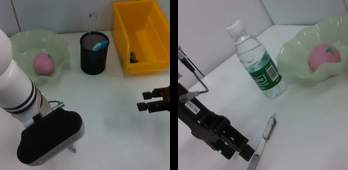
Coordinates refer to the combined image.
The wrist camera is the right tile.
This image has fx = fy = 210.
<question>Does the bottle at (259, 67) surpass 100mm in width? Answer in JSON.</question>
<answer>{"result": false}</answer>
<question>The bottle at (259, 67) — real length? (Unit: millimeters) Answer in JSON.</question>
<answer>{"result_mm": 178}</answer>
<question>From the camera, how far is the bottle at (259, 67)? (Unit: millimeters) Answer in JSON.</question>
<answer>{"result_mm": 437}</answer>
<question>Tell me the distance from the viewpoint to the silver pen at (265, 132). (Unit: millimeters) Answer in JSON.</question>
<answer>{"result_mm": 396}</answer>
